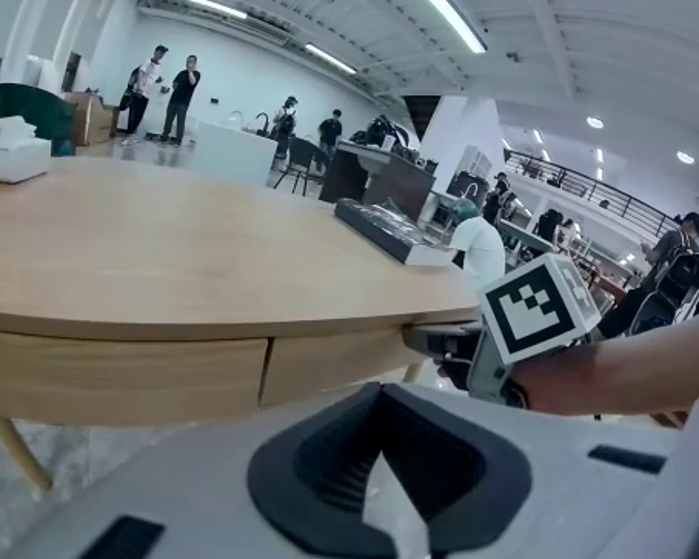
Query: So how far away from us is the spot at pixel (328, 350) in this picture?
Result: about 0.219 m
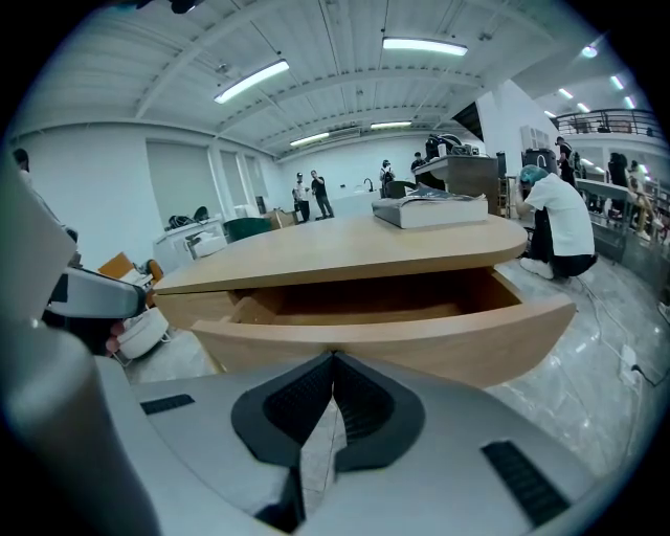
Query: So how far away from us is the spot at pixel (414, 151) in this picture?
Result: about 4.174 m
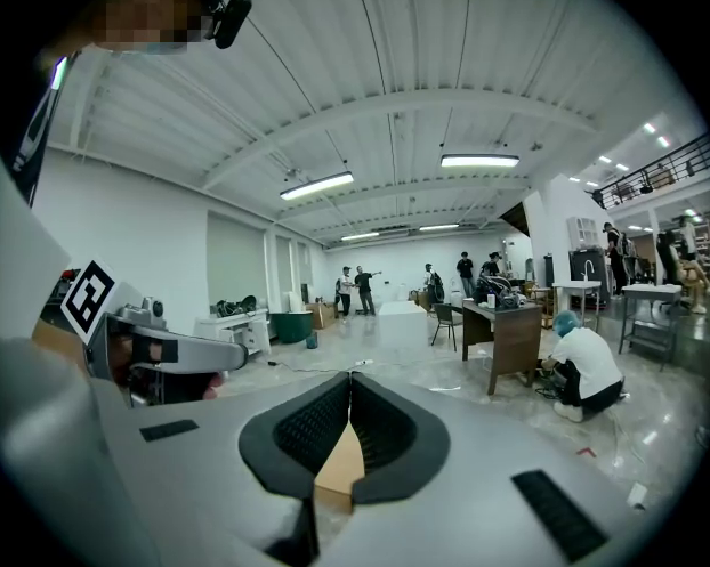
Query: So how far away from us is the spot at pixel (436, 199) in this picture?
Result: about 3.590 m
